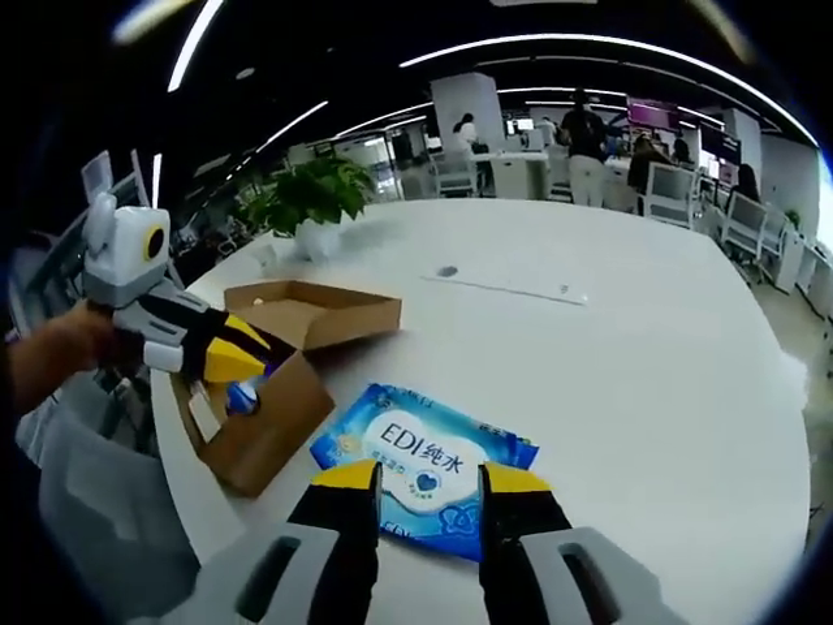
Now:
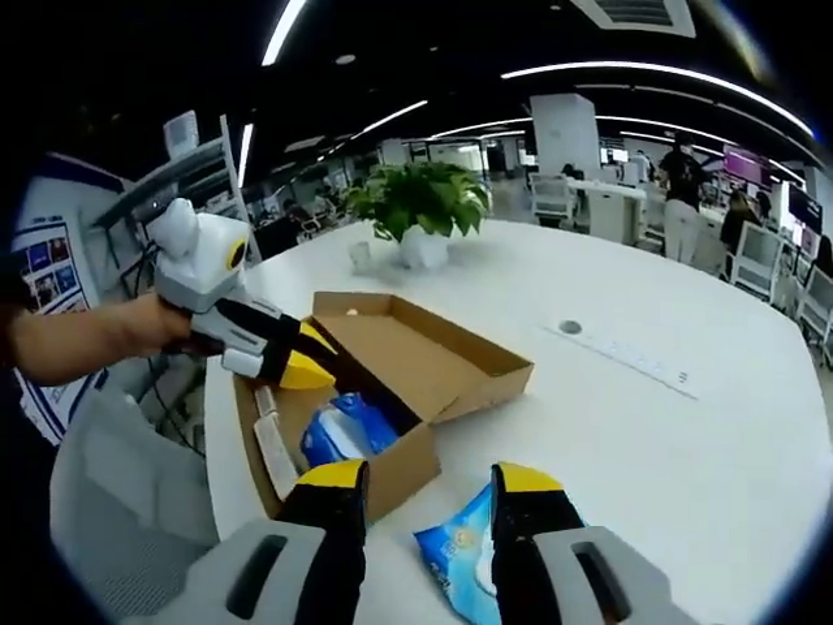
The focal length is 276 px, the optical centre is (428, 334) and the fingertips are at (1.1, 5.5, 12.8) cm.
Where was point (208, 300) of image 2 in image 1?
[128, 293]
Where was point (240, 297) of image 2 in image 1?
[164, 293]
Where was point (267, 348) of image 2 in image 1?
[186, 337]
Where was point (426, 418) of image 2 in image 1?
[299, 348]
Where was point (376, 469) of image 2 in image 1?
[267, 395]
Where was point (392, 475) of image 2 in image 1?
[282, 403]
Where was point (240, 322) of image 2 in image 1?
[160, 314]
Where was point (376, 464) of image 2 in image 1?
[263, 393]
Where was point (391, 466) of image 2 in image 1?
[277, 395]
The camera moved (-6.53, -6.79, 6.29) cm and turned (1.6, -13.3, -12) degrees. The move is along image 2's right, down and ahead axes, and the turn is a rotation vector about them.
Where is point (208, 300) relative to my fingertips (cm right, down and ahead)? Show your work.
Same point in image 1: (128, 293)
Lens distortion: too large to triangulate
Depth by eye: about 15.4 cm
Right of the camera: about -16.2 cm
Down from the camera: about -2.6 cm
Offset = (right, down, depth) - fingertips = (-16.2, -2.6, 15.4) - (1.1, 5.5, 12.8) = (-17.3, -8.1, 2.6) cm
Between the fingers? no
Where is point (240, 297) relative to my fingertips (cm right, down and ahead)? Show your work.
Same point in image 1: (164, 293)
Lens distortion: too large to triangulate
Depth by eye: about 20.4 cm
Right of the camera: about -16.9 cm
Down from the camera: about -3.4 cm
Offset = (right, down, depth) - fingertips = (-16.9, -3.4, 20.4) - (1.1, 5.5, 12.8) = (-18.0, -8.9, 7.6) cm
Between the fingers? no
